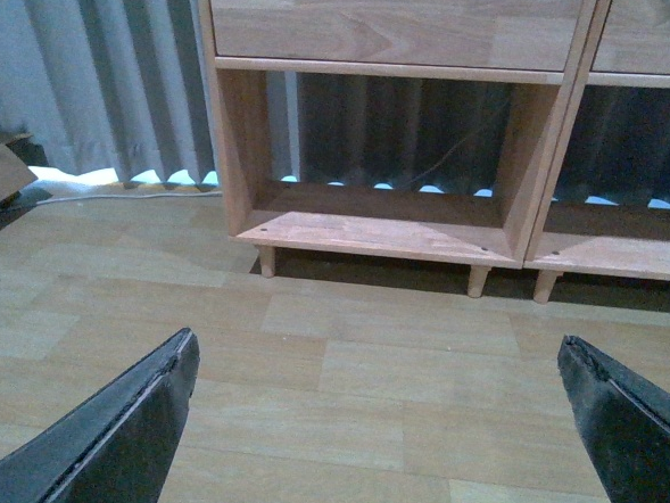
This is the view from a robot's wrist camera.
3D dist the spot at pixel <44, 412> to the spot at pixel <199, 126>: 76.8 cm
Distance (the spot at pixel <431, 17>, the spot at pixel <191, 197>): 86.8 cm
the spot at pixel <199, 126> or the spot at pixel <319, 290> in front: The spot at pixel <319, 290>
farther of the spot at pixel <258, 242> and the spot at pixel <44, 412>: The spot at pixel <258, 242>
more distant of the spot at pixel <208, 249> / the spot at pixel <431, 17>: The spot at pixel <208, 249>
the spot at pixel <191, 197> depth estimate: 131.2 cm
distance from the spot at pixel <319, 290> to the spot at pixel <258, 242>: 16.4 cm
